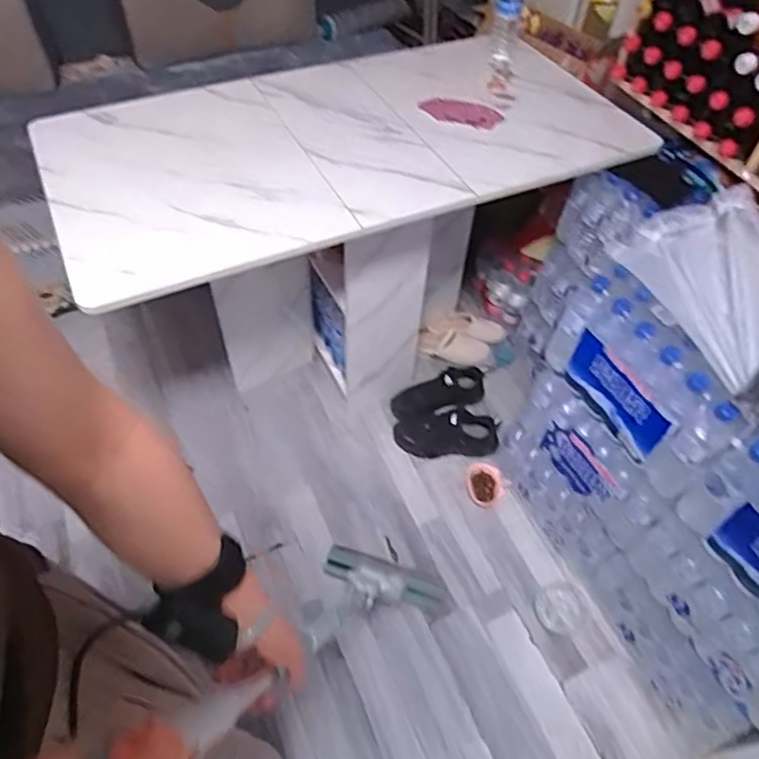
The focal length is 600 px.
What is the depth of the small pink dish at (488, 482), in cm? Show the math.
Edge pixels: (484, 462), (484, 507)
Physical size across the line of sight ≈ 10.9 cm
Size in pixels = 507 - 462 = 45 px
Distance = focal length · physical size / size in pixels = 600 · 10.9 / 45 = 145.3 cm
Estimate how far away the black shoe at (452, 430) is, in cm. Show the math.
Edge pixels: (392, 435), (497, 431)
Physical size across the line of sight ≈ 27.0 cm
Size in pixels = √((497 - 392)² + (435 - 431)²) = 105 px
Distance = focal length · physical size / size in pixels = 600 · 27.0 / 105 = 154.3 cm
